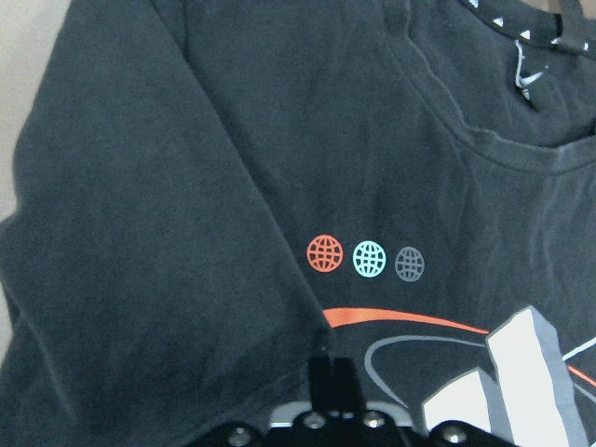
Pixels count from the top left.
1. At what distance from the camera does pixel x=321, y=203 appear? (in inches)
Estimated at 9.0 in.
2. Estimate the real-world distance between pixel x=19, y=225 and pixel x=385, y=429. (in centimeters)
Roughly 15.4 cm in a straight line.
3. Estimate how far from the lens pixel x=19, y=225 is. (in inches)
Approximately 6.7 in.
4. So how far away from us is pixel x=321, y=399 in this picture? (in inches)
Approximately 4.8 in.
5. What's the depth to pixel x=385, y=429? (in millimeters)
106 mm from the camera.
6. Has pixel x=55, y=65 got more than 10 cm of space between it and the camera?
Yes.
